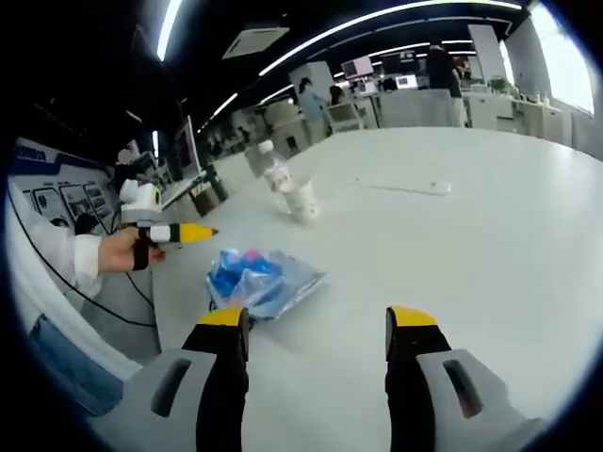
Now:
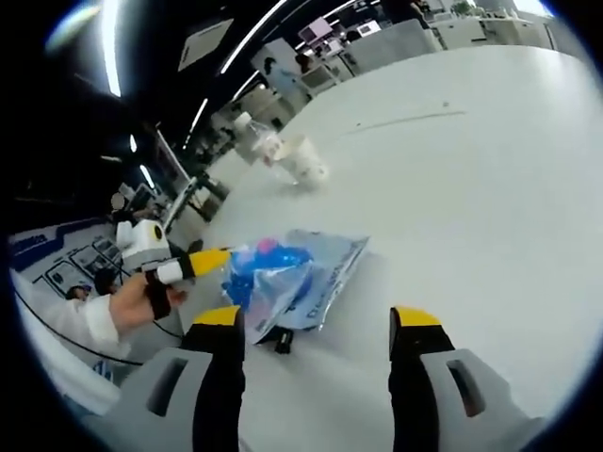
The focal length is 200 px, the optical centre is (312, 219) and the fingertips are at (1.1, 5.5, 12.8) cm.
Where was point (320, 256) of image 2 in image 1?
[291, 275]
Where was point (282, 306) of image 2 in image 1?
[253, 300]
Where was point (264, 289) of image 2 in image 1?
[245, 284]
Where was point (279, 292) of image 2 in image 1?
[254, 290]
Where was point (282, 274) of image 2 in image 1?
[261, 278]
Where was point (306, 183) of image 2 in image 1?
[298, 217]
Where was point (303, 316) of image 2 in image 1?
[267, 312]
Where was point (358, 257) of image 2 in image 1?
[316, 284]
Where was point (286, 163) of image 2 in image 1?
[288, 196]
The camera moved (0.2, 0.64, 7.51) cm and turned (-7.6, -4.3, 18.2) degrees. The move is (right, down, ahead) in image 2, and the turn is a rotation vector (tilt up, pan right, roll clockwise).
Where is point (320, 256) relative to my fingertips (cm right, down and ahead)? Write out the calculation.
Same point in image 1: (291, 275)
Lens distortion: small
With the camera's turn undone = (291, 275) rotated by (7.6, 4.3, -18.2) degrees = (320, 249)
Disparity in y = 249 − 256 = -7 px, too small to triangulate
Depth ≈ 21.1 cm
Right of the camera = (x − centre x) × depth ÷ focal length = (320 − 312) × 21.1 ÷ 200 = 0.8 cm
Down from the camera = (y − centre y) × depth ÷ focal length = (256 − 219) × 21.1 ÷ 200 = 3.9 cm
From the fingertips = (right, down, depth) − fingertips = (0.8, 3.9, 21.1) − (1.1, 5.5, 12.8) = (-0.3, -1.6, 8.3) cm
Between the fingers? no
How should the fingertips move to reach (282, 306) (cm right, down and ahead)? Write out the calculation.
Same point in image 1: (253, 300)
Lens distortion: too large to triangulate
Depth ≈ 16.7 cm
Right of the camera ≈ -2.7 cm
Down from the camera ≈ 7.8 cm
From the fingertips = (right, down, depth) − fingertips = (-2.7, 7.8, 16.7) − (1.1, 5.5, 12.8) = (-3.8, 2.3, 3.9) cm
Between the fingers? no
